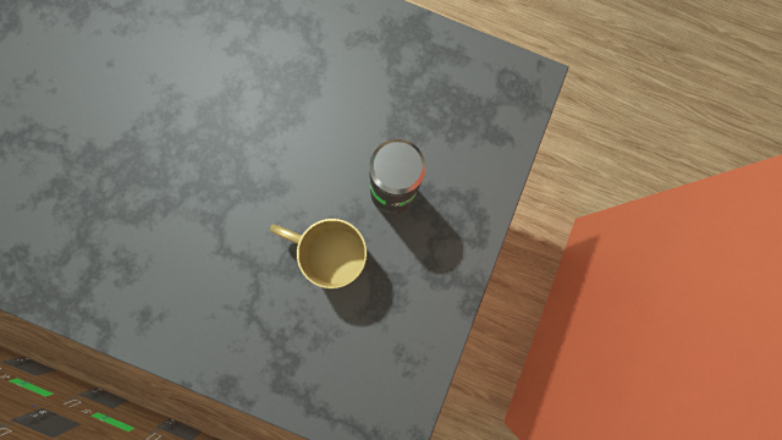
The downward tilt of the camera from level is 82 degrees.
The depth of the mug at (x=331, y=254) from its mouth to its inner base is 2.8 inches.
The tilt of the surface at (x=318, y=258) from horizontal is 1 degree.
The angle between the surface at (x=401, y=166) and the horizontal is 0 degrees.
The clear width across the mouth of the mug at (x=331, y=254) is 2.7 inches.
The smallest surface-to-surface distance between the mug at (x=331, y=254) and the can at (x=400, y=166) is 1.6 inches.
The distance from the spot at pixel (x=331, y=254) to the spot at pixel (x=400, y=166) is 6.5 inches.
